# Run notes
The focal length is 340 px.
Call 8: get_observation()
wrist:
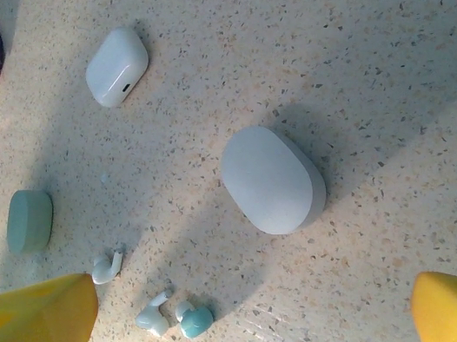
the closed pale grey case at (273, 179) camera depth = 16.0cm
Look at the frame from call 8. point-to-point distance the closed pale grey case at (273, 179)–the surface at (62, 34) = 30.1cm
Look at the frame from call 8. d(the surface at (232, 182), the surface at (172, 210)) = 7.6cm
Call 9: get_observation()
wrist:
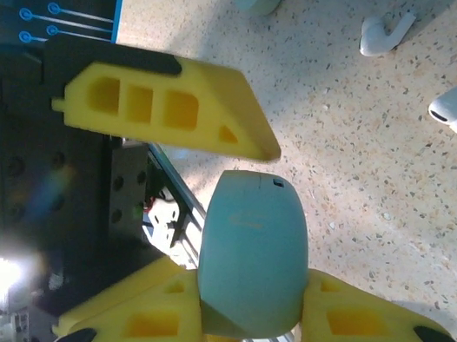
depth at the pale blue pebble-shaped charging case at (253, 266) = 7.5cm
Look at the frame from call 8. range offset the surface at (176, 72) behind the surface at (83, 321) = 15.2cm
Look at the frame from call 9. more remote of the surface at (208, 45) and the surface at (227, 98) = the surface at (208, 45)
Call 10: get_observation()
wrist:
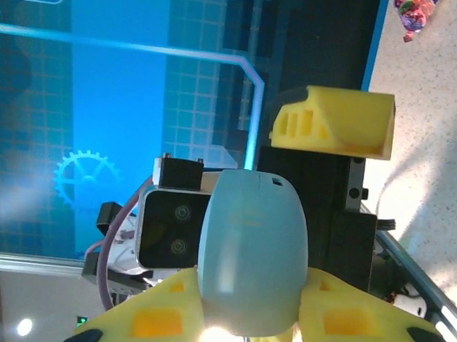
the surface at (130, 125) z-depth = 74.4cm
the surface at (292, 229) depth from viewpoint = 8.0cm
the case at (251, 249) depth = 7.5cm
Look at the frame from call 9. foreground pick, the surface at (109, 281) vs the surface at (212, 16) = the surface at (109, 281)
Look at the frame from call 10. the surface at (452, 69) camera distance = 39.3cm
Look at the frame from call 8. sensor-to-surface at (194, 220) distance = 22.4cm
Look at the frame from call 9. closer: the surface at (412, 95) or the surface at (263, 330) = the surface at (263, 330)
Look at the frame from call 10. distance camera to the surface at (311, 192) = 18.4cm
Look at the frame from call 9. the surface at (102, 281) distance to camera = 13.7cm
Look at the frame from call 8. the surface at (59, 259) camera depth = 32.2cm
